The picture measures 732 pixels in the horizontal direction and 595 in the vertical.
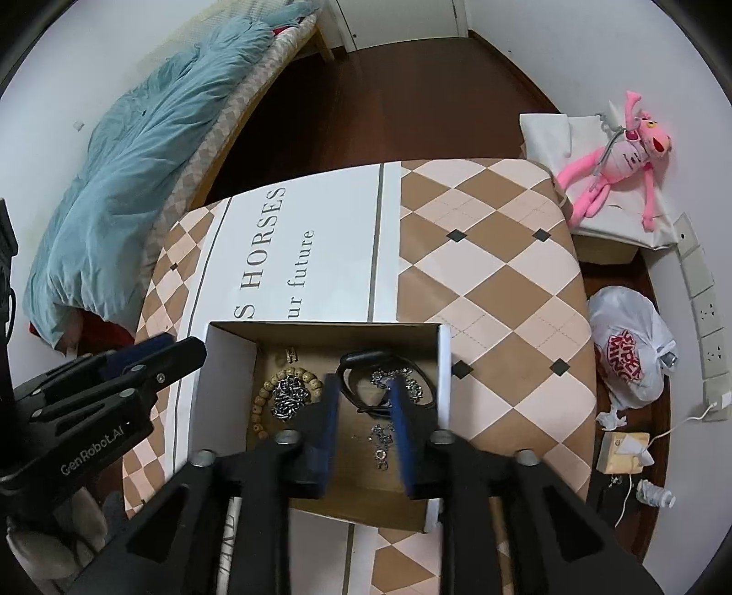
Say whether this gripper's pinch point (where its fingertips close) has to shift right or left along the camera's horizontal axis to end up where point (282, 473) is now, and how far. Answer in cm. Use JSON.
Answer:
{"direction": "left", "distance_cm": 2.5}

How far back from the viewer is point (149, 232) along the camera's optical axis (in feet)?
1.33

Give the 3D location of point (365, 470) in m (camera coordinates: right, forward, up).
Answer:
(0.001, 0.198, -0.125)

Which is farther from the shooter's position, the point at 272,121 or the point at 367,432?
the point at 272,121

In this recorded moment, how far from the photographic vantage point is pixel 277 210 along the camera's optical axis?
31.9cm

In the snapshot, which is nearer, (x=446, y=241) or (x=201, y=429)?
(x=201, y=429)

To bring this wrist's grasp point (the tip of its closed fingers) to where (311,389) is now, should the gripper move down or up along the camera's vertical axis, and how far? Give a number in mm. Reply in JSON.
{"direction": "down", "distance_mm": 30}

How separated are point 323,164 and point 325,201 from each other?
0.84 m

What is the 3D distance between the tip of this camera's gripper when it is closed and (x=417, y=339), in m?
0.06

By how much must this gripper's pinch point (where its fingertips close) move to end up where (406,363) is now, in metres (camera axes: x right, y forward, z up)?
(0.031, 0.085, -0.004)

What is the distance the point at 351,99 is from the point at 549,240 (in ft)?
4.59

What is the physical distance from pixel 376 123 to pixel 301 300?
1.09m

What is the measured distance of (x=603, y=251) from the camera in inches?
18.59

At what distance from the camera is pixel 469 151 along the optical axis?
2.766 feet

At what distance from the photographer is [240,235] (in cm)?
32.4

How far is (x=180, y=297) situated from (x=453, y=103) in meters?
1.28

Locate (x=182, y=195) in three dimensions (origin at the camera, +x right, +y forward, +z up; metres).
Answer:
(-0.386, 0.474, 0.247)

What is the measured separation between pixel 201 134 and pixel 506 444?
783 mm

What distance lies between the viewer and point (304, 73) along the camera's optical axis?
1477mm

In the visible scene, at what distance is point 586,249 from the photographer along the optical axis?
0.49 m

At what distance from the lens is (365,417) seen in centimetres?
21.2

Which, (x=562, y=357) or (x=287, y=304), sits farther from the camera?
(x=287, y=304)

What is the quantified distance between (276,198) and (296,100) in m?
1.51

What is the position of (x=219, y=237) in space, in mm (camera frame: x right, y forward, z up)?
(-195, 337, 100)

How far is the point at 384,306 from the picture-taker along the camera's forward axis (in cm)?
24.0

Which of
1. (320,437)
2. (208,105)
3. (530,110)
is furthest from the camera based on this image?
(530,110)

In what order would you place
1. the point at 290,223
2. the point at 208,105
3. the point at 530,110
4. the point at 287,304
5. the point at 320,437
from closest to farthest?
the point at 320,437 → the point at 287,304 → the point at 290,223 → the point at 208,105 → the point at 530,110
